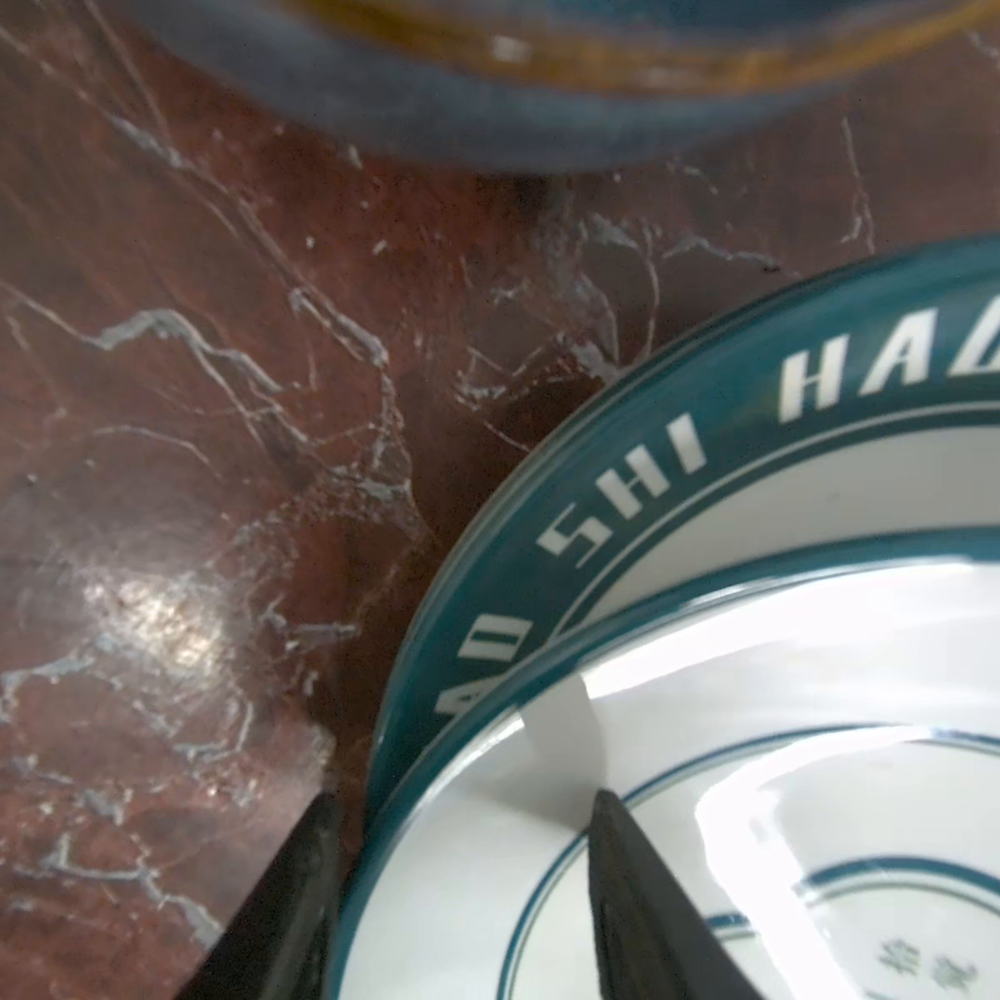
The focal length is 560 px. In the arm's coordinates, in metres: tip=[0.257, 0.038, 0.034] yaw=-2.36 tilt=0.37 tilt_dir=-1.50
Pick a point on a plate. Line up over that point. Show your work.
Plate: pixel (925, 744)
Spot straight below the gripper: (431, 733)
Error right in the image ≈ 0.064 m
Error up in the image ≈ 0.018 m
Image right, in the arm's axes = (cos(yaw), sin(yaw)) = (cos(-2.36), sin(-2.36)) = (-0.710, -0.704)
Image up, in the arm's axes = (-sin(yaw), cos(yaw)) = (0.704, -0.710)
Move = error right × image right + error up × image up = 0.064 × (-0.710, -0.704) + 0.018 × (0.704, -0.710) = (-0.033, -0.058) m
Goal = tip + move = (0.257, 0.038) + (-0.033, -0.058) = (0.224, -0.020) m
Distance to move = √((-0.033)² + (-0.058)²) = 0.067 m
Lined up before moving (within 0.02 m)? 0.067 ≥ 0.02, so no
